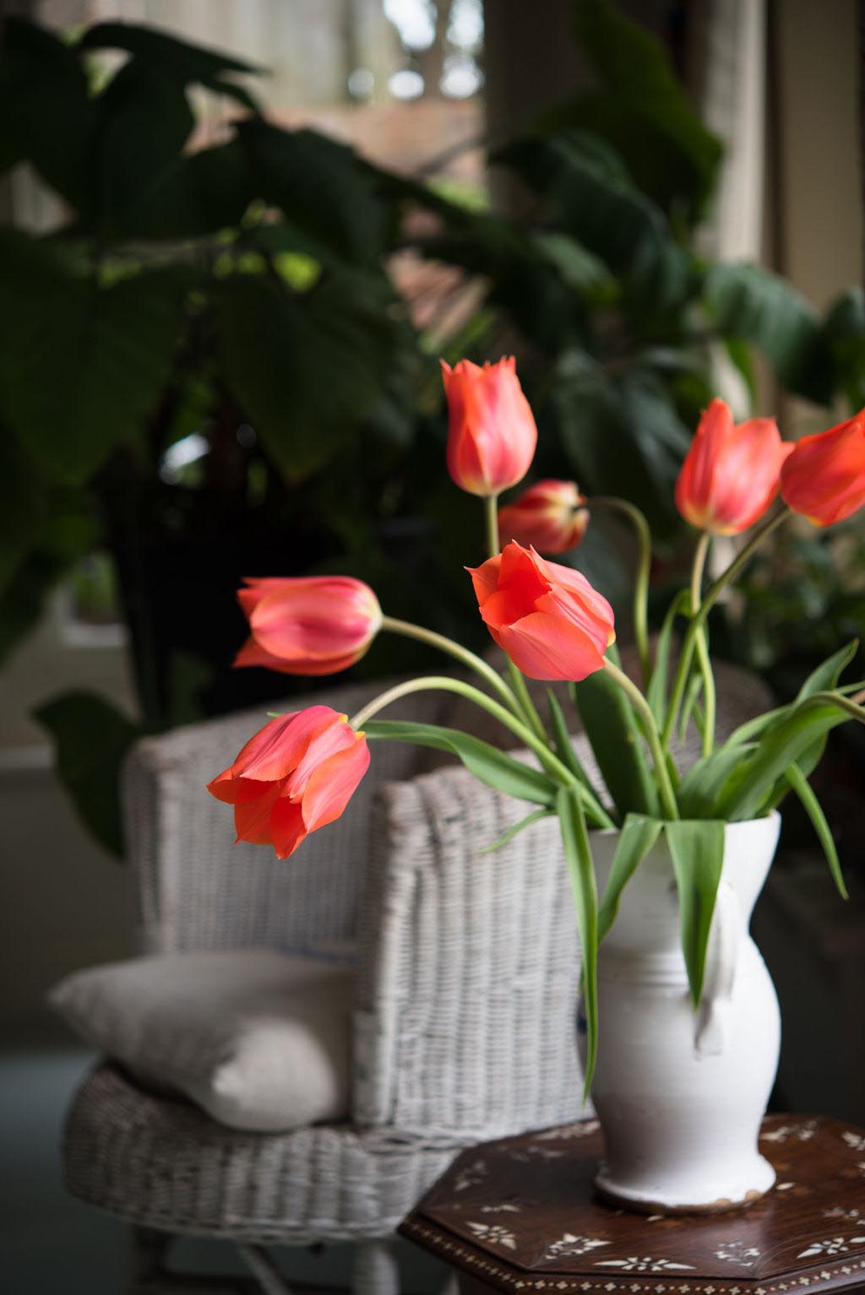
- Tell me the distance from the viewpoint to the pitcher handle. (in meters) Use a full sentence.
- Along the camera's viewing axis, the pitcher handle is 1.61 metres out.
- Check which of the chair backrest and the green leaf at (584,912) is farther from the camera. Use a full sentence.
- Of the chair backrest and the green leaf at (584,912), the one farther from the camera is the chair backrest.
- What's the depth of the white cushion in this frame, in meters? Use a full sentence.
- Judging by eye, the white cushion is 2.14 metres from the camera.
- What distance is the wicker armrest at (465,967) from the camera at, in meters? Use a full sentence.
- In camera coordinates, the wicker armrest at (465,967) has a depth of 2.07 metres.
